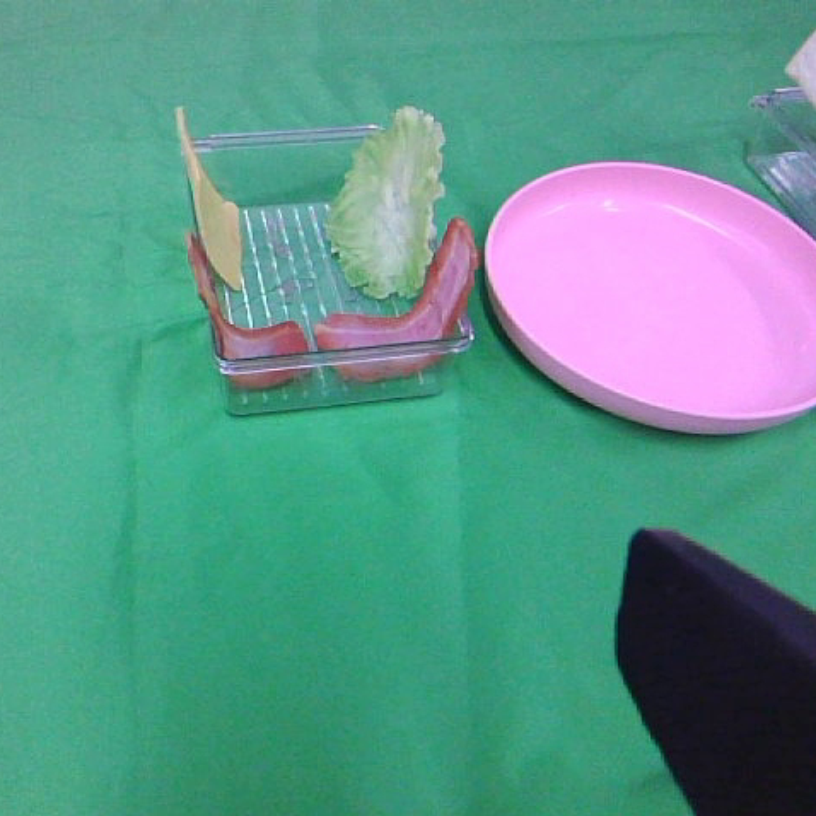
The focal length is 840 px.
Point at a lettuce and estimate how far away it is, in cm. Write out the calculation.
Position in the image: (379, 222)
Endpoints: (367, 294), (405, 106)
Apparent size = √((405 − 367)² + (294 − 106)²) = 192 px
Physical size ≈ 11.0 cm
Depth = focal length × physical size ÷ apparent size = 840 × 11.0 ÷ 192 = 48.1 cm
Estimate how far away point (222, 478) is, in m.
0.42
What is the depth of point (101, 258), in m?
0.52
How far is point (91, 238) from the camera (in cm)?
53.3
